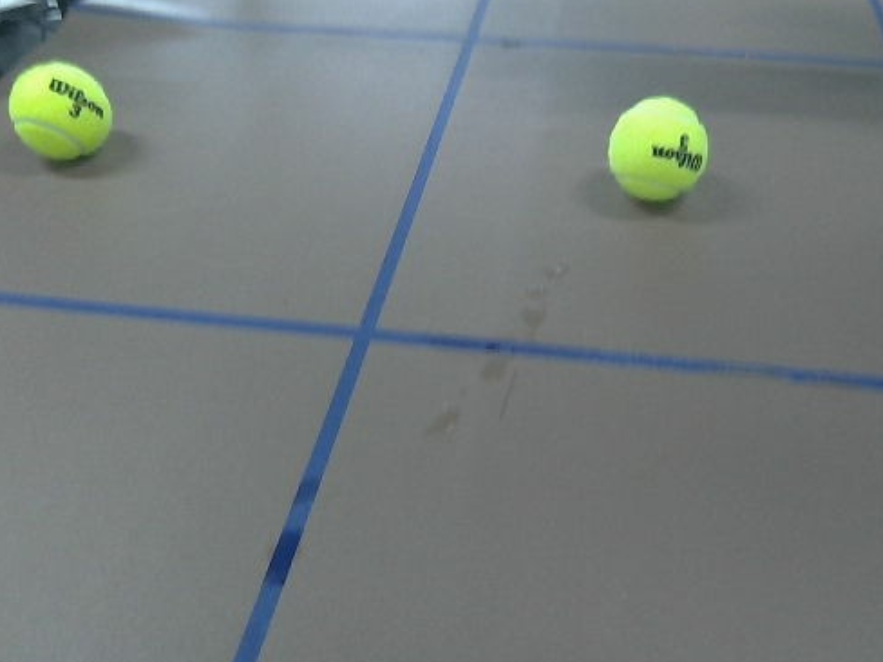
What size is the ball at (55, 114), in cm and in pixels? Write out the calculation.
Physical size ≈ 7.0 cm
Endpoints: (26, 144), (93, 77)
Apparent size = √((93 - 26)² + (144 - 77)²) = 95 px
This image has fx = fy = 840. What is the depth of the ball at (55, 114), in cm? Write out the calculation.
Distance from the camera = focal length · physical size / apparent size = 840 · 7.0 / 95 = 61.9 cm
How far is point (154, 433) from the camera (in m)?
0.46
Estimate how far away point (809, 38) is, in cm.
81.2
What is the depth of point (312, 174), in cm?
64.1
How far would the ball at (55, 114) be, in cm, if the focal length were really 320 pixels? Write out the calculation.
Distance from the camera = focal length · physical size / apparent size = 320 · 7.0 / 95 = 23.6 cm
